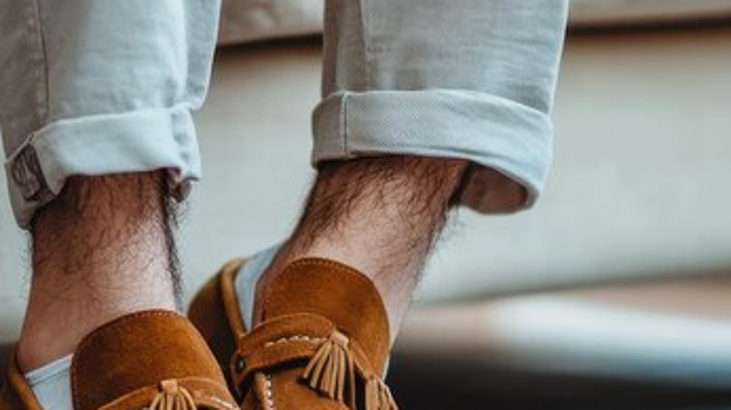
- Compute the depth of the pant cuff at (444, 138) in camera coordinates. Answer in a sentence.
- Measured from the camera, the pant cuff at (444, 138) is 1.3 m away.
